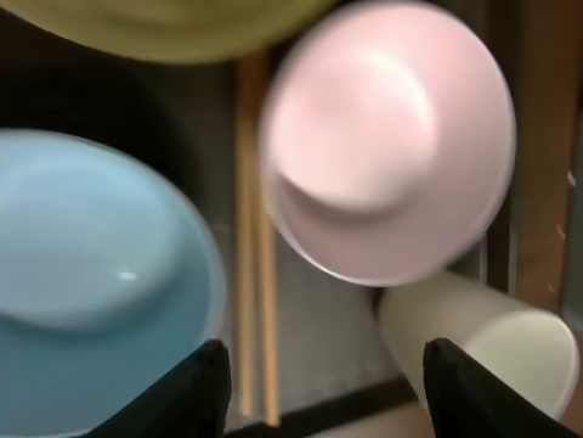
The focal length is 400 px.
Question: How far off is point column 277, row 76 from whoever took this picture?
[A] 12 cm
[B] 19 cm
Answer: [B]

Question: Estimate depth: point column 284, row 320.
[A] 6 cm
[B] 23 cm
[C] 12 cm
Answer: [B]

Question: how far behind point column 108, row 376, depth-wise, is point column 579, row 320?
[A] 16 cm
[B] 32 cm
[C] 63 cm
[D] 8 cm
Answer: [D]

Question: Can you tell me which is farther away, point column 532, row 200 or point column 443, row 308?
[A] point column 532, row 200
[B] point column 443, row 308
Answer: [A]

